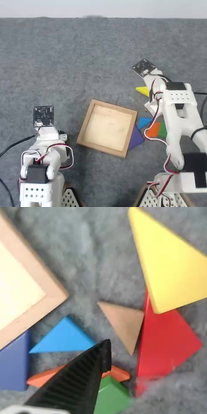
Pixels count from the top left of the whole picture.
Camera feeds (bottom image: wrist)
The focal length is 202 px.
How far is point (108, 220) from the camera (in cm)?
13.4
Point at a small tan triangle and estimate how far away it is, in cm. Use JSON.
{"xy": [124, 321], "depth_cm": 14.8}
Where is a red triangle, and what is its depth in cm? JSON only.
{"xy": [164, 342], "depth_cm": 15.5}
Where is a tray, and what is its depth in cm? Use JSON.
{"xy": [46, 283], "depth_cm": 13.2}
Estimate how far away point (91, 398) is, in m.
0.093
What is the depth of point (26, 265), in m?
0.128
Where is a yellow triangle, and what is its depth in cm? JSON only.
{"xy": [175, 269], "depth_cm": 13.8}
